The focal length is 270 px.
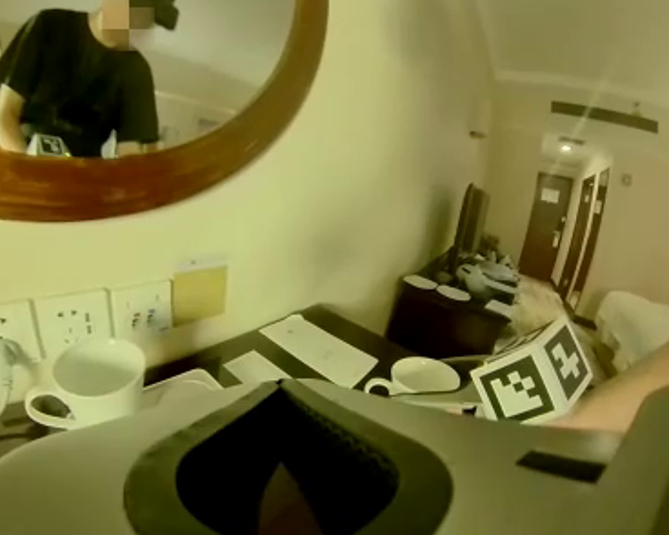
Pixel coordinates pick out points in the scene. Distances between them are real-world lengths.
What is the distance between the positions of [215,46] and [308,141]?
10.05 inches

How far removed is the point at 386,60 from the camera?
0.681 metres

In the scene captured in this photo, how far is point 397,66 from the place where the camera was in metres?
0.741

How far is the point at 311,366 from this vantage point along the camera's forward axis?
47.4 cm

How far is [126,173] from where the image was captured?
0.805 ft

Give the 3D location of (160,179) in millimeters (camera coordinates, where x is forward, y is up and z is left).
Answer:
(282, 108, 210)

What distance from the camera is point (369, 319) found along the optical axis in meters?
1.102

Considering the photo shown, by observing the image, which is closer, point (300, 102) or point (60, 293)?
point (60, 293)

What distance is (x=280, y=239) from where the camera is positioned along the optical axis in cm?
53.7

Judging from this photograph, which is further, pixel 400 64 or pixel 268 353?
pixel 400 64

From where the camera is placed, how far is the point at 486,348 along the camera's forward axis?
1144 mm

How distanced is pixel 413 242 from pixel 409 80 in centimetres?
69.6

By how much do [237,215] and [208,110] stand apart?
17.6 cm

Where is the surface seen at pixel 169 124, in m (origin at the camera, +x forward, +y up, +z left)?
(0.278, 0.182, 0.202)

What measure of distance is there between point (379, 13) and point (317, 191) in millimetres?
555

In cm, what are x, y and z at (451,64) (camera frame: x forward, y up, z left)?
(118.8, 100.3, -64.6)

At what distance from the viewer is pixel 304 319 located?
0.631m

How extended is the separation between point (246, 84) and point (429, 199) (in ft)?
3.785

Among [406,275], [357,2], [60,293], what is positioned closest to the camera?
[60,293]

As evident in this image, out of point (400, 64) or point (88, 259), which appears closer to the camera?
point (88, 259)

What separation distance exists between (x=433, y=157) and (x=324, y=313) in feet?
3.172

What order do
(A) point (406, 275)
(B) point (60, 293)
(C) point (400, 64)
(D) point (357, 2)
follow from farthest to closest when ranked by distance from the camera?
(A) point (406, 275) → (C) point (400, 64) → (D) point (357, 2) → (B) point (60, 293)

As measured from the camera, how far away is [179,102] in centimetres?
27.9
